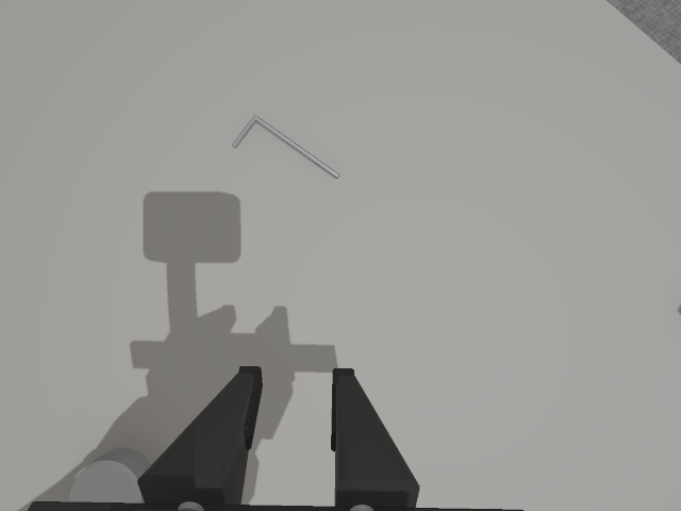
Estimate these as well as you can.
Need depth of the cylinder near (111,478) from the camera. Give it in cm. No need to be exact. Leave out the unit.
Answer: 23
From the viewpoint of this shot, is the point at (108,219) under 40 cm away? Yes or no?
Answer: yes
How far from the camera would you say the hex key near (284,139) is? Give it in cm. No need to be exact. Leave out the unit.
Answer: 26
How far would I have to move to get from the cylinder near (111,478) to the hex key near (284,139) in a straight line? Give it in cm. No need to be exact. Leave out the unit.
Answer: 20
